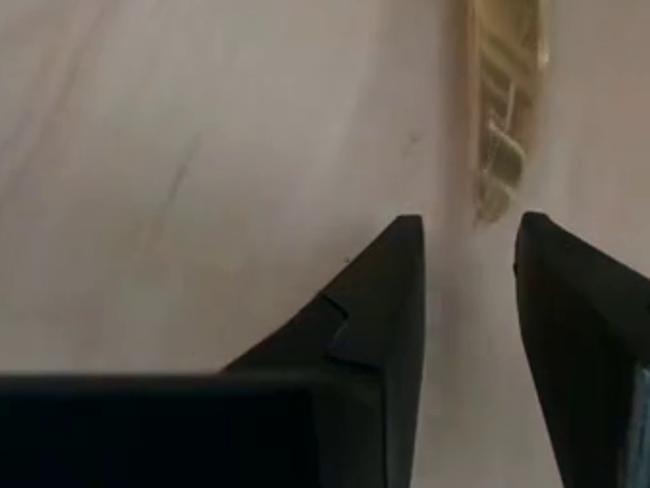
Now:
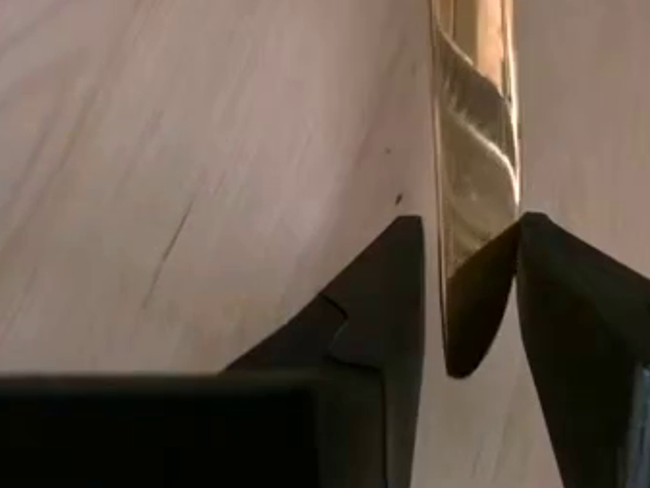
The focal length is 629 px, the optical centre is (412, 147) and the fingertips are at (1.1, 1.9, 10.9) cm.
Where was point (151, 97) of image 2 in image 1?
[147, 44]
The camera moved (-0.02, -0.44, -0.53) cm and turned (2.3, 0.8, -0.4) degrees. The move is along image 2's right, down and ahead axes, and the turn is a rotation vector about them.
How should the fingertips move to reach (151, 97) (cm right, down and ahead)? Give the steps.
Same point in image 1: (147, 44)
Lens distortion: small
Corrected for the turn = (147, 44) rotated by (-2.3, -0.8, 0.4) degrees = (139, 67)
Shift in y = 67 - 97 = -30 px
Pixels from centre = 67 - 147 = -80 px
Depth = (focal length × move down - pixels from centre × move ahead) / shift = (629 × (-0.44) - (-80) × (-0.53)) / (-30) = (-276.76 - 42.4) / (-30) = -319.16 / (-30) = 10.6 cm
Right of the camera = (x - centre x) × depth / focal length = (151 - 412) × 10.6 / 629 = -4.4 cm
Down from the camera = (y - centre y) × depth / focal length = (97 - 147) × 10.6 / 629 = -0.8 cm
Offset = (right, down, depth) - fingertips = (-4.4, -0.8, 10.6) - (1.1, 1.9, 10.9) = (-5.5, -2.7, -0.3) cm
Would closing now pinch that exact spot? no
